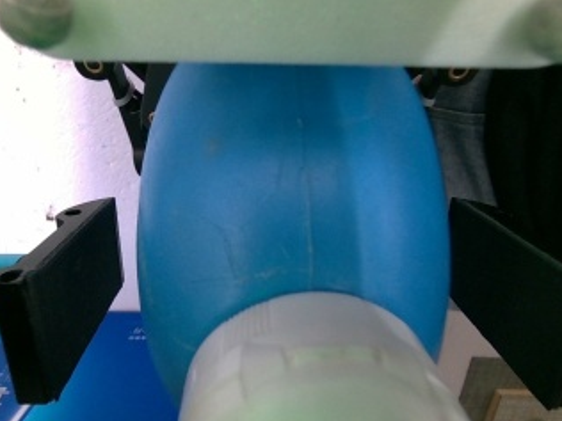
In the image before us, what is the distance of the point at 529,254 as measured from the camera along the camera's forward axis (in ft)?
0.269

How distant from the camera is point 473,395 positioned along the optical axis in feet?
4.322

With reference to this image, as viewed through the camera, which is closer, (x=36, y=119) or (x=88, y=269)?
(x=88, y=269)

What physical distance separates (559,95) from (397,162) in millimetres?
340

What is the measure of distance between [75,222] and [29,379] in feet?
0.103

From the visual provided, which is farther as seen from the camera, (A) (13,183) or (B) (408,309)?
(A) (13,183)

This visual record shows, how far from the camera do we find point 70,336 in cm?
7.3

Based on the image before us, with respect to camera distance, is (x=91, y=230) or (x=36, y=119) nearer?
(x=91, y=230)

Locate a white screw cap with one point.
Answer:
[313, 365]

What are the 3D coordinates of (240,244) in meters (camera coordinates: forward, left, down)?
(0.063, 0.007, 0.006)

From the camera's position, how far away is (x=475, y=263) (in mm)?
94

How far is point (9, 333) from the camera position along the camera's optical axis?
61 mm

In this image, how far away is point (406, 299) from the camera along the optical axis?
2.52 inches

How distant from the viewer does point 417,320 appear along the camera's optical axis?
65 millimetres

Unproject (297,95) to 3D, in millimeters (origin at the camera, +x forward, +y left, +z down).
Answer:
(59, -2, -18)

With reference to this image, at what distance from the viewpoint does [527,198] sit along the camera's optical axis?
364 millimetres

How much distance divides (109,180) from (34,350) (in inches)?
9.61

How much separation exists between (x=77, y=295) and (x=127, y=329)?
253 mm
